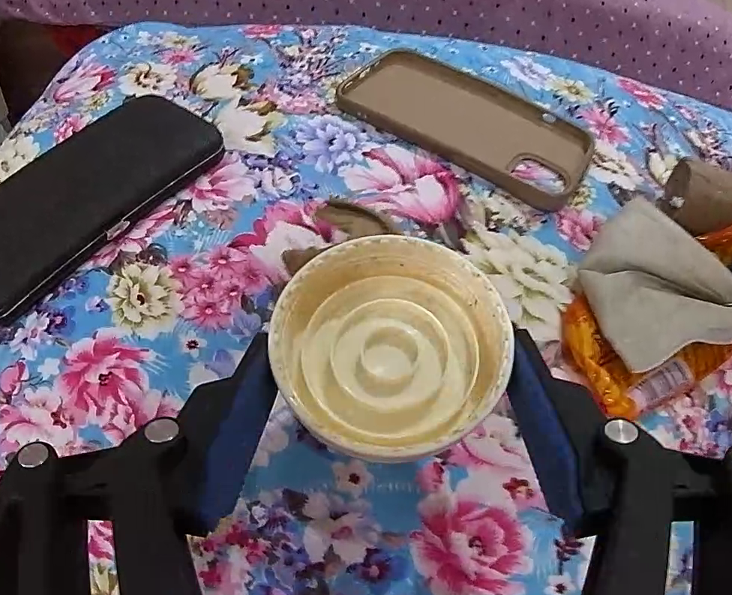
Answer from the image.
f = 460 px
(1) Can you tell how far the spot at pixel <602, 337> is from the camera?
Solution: 165 mm
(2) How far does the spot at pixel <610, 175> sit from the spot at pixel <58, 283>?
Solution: 289 mm
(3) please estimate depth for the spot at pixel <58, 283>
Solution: 171 mm
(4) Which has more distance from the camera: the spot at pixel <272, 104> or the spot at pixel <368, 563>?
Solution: The spot at pixel <272, 104>
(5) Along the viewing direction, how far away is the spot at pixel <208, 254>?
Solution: 187 mm
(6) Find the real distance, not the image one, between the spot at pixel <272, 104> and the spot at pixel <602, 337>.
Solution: 212 mm
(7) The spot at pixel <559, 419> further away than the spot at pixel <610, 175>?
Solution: No
